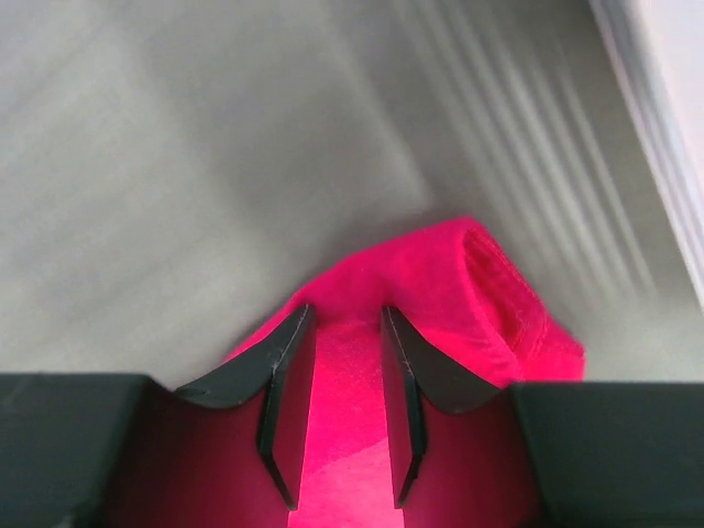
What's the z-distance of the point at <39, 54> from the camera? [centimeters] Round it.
13 centimeters
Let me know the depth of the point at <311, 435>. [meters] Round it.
0.17 meters
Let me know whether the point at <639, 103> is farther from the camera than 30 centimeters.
No
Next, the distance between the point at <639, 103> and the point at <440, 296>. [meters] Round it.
0.08 meters
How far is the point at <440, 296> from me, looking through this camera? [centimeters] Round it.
14 centimeters
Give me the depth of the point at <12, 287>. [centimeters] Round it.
17 centimeters
